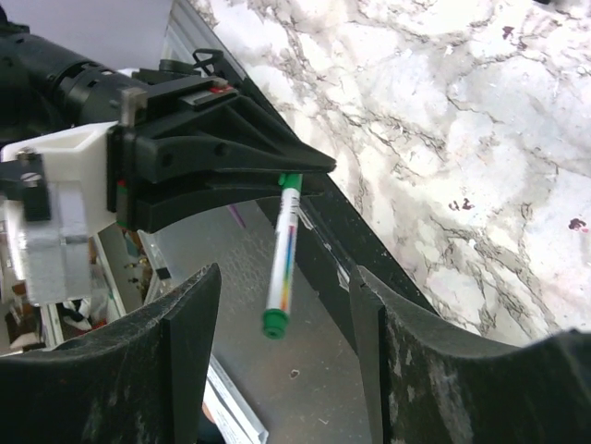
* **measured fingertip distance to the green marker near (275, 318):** 20 mm
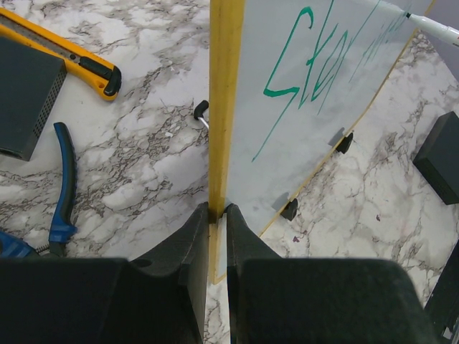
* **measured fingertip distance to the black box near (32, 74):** 231 mm
